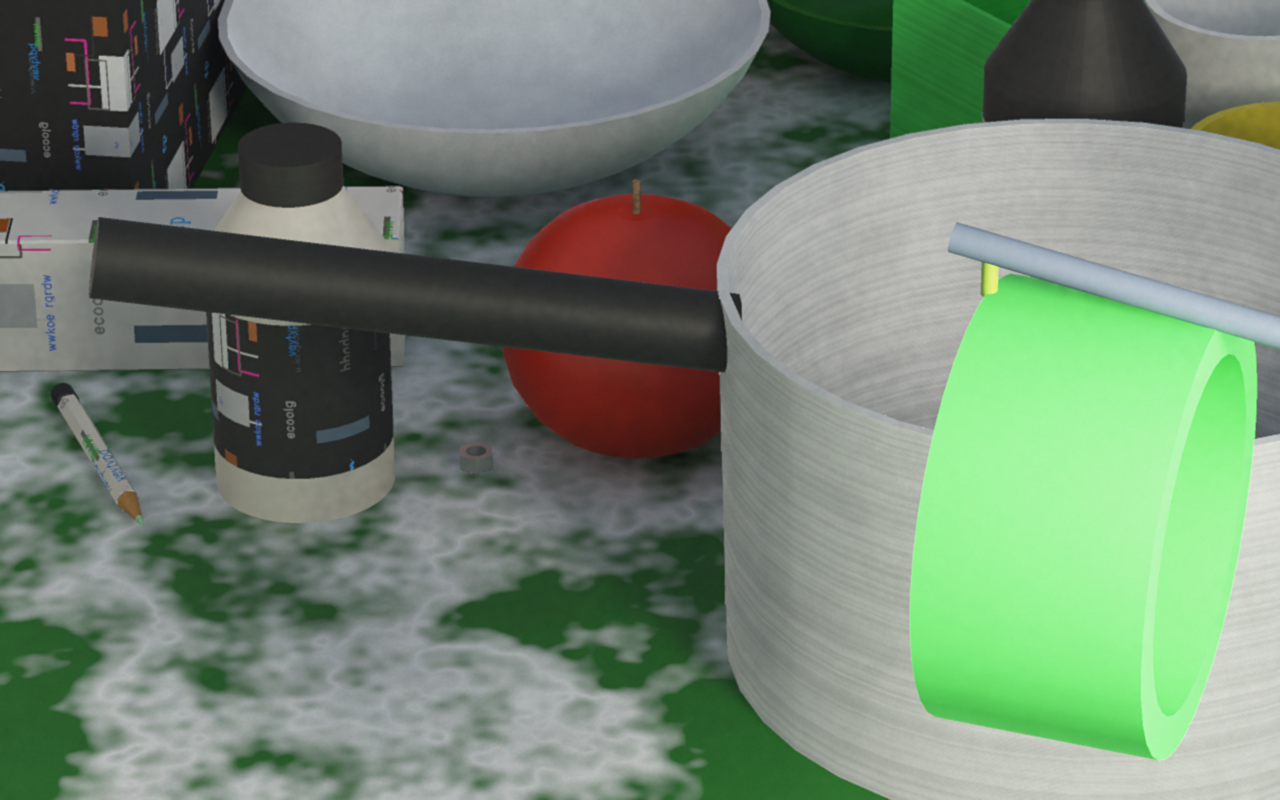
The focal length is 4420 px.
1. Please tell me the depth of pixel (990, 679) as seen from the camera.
3 feet
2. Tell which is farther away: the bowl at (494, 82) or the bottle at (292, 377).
the bowl
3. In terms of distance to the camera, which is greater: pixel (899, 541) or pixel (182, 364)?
pixel (182, 364)
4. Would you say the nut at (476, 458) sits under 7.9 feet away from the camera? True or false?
true
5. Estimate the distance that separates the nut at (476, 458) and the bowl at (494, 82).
1 foot
